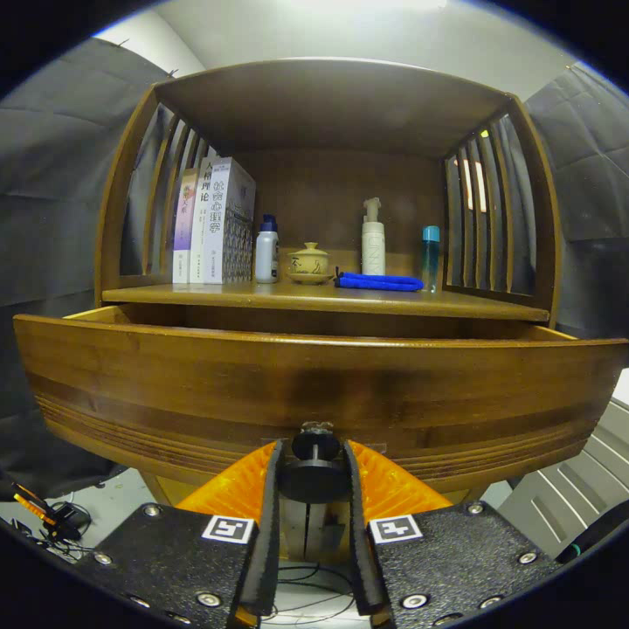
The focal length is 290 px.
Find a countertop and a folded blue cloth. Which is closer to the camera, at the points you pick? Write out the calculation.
Countertop: at (322, 300), depth ~ 27.1 cm
Folded blue cloth: at (379, 282), depth ~ 44.1 cm
Compare the depths: 27.1 < 44.1
Closer: countertop
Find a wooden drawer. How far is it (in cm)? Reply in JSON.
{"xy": [318, 384], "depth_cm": 14.9}
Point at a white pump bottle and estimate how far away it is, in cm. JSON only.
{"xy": [373, 241], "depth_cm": 49.8}
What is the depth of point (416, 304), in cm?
26.8
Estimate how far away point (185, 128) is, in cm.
35.4
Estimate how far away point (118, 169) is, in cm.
23.8
